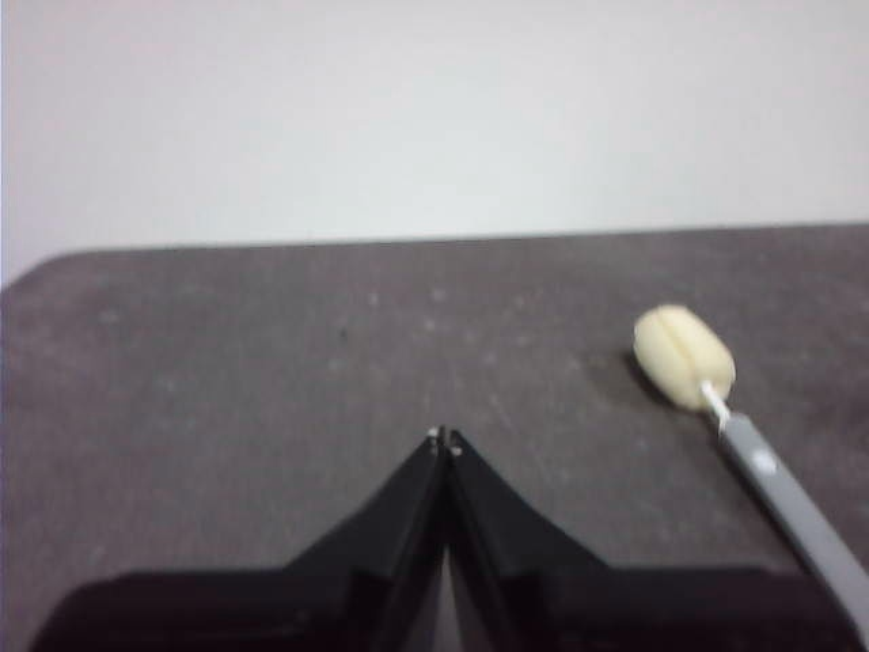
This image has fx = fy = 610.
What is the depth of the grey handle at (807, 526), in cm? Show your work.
Actual size ≈ 1.9 cm
Edge pixels: (790, 539), (822, 516)
Apparent size = √((822 - 790)² + (539 - 516)²) = 39 px
Depth = focal length × actual size / apparent size = 610 × 1.9 / 39 = 29.7 cm
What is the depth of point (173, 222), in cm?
71.6
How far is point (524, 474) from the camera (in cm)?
35.3
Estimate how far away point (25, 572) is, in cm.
28.7
